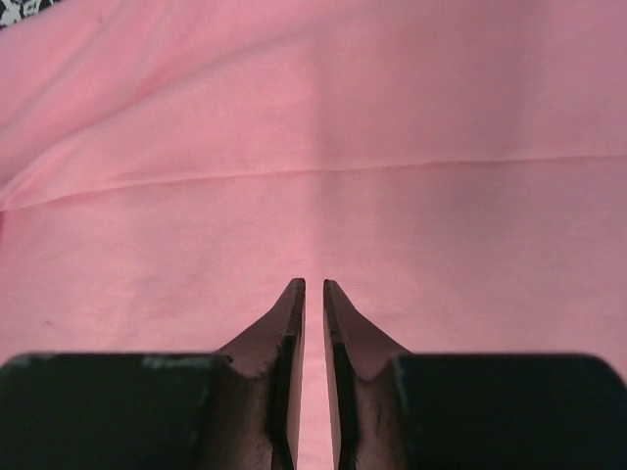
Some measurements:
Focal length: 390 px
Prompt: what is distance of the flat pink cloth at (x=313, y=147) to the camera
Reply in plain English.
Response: The depth is 0.190 metres.

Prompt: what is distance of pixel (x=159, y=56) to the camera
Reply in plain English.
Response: The depth is 0.201 metres.

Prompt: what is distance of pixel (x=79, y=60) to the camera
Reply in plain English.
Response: The depth is 0.216 metres.

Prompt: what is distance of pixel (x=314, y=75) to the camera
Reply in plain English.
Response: The depth is 0.181 metres.

